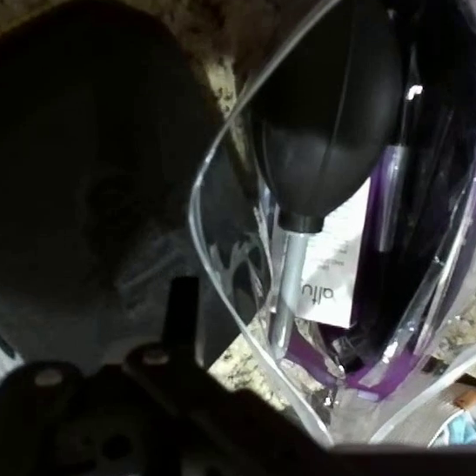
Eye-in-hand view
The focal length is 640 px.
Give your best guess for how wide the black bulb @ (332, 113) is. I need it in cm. 6.9 cm
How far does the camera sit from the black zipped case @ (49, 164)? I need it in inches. 7.1 in
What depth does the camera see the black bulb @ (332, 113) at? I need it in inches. 8.6 in
